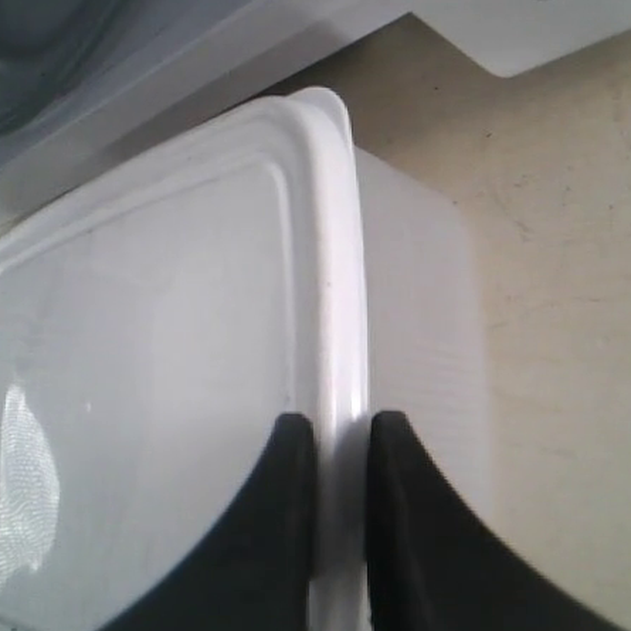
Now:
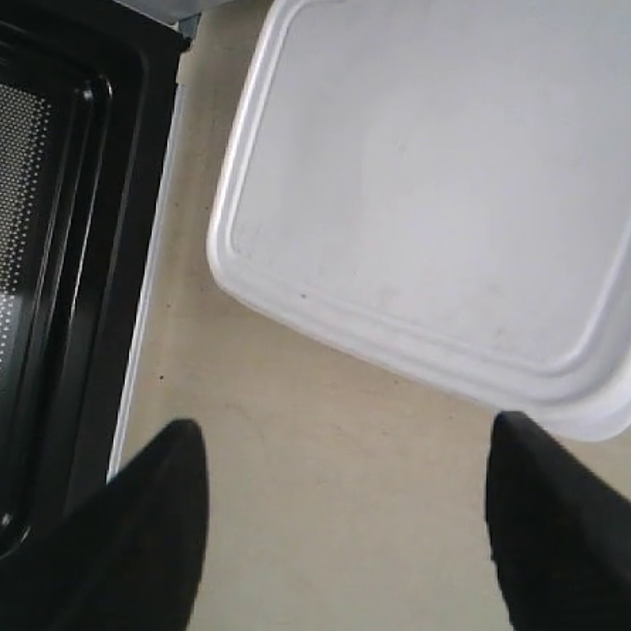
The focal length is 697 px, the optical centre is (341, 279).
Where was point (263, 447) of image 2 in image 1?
out of view
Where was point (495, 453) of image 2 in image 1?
on the gripper
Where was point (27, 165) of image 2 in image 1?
out of view
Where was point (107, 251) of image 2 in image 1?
out of view
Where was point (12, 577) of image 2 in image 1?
on the gripper
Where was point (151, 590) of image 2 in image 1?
on the gripper
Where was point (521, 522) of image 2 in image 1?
on the gripper
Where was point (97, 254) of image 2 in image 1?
out of view
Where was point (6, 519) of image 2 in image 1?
out of view
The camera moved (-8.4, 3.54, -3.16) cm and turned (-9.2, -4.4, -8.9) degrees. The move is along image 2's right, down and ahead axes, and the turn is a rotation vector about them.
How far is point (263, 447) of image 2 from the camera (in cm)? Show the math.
Match in image 1: out of view, so can't triangulate
Depth ≈ 34.1 cm
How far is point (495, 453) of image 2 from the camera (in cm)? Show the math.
Match in image 1: it moves with the camera, so can't triangulate
Depth ≈ 10.5 cm
